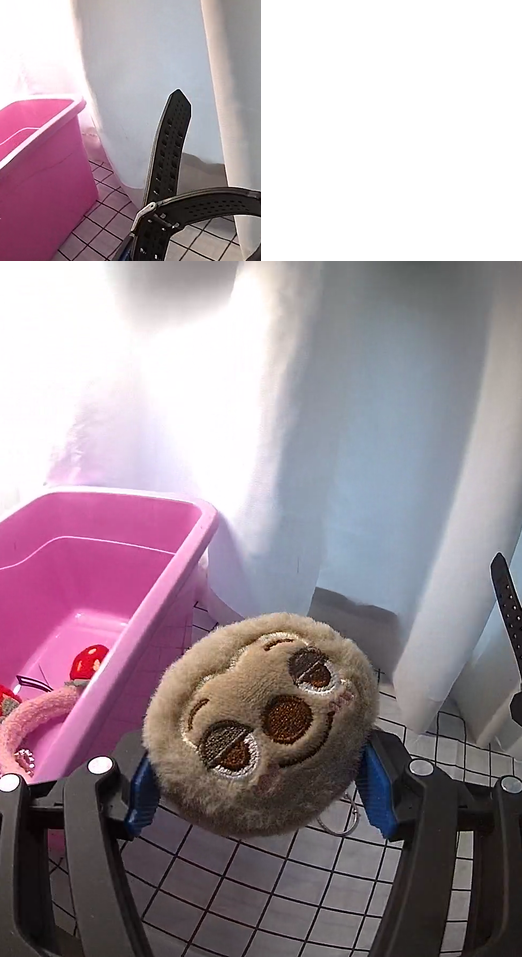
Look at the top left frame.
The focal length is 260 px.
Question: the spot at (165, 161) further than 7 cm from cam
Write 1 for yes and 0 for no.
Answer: 1

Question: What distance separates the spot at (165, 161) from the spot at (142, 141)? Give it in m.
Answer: 0.214 m

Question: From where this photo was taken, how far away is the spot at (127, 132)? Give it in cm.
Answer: 34.1 cm

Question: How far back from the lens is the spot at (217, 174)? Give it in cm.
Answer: 35.6 cm

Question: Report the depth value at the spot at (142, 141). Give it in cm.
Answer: 34.8 cm

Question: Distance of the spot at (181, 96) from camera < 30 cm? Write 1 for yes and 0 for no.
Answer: 1

